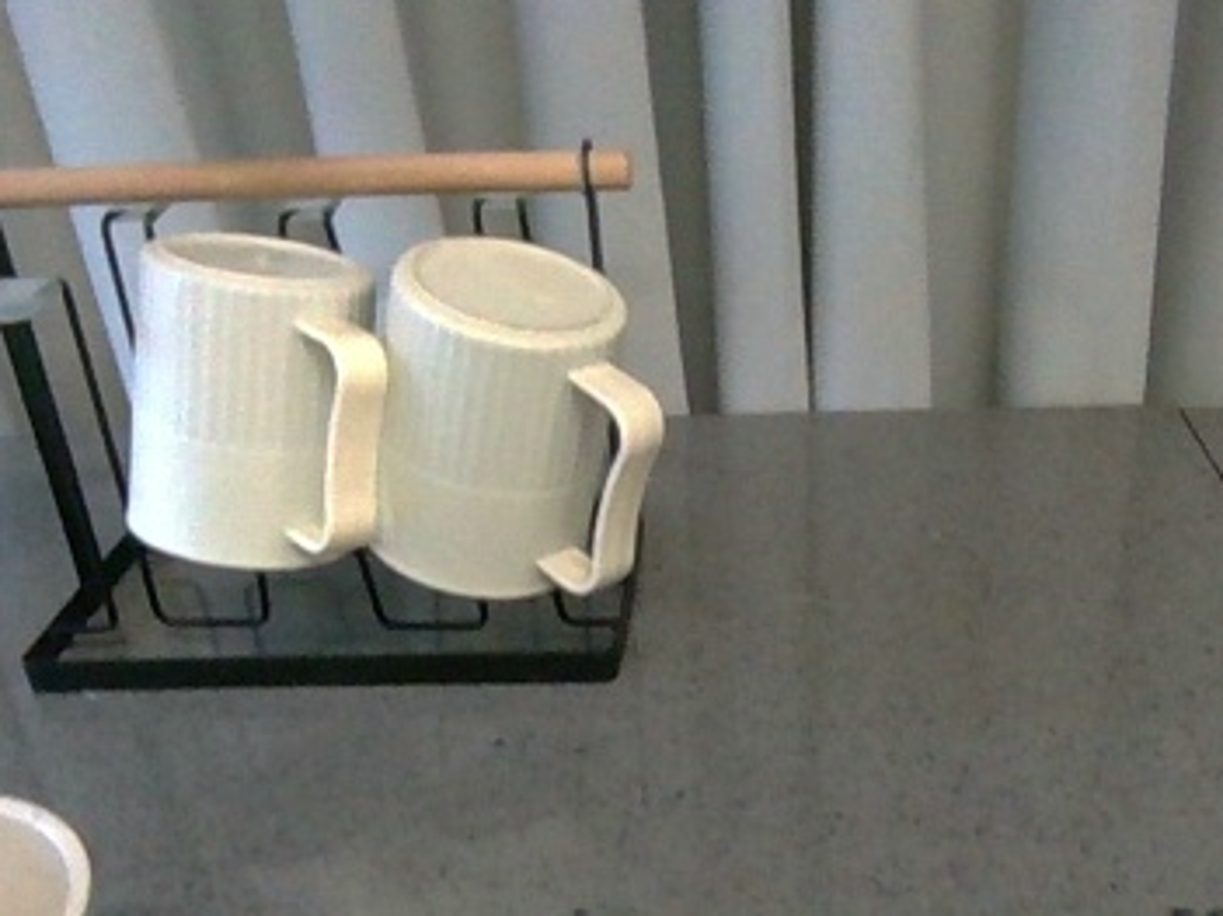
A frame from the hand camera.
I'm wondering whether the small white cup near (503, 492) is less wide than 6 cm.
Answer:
nope
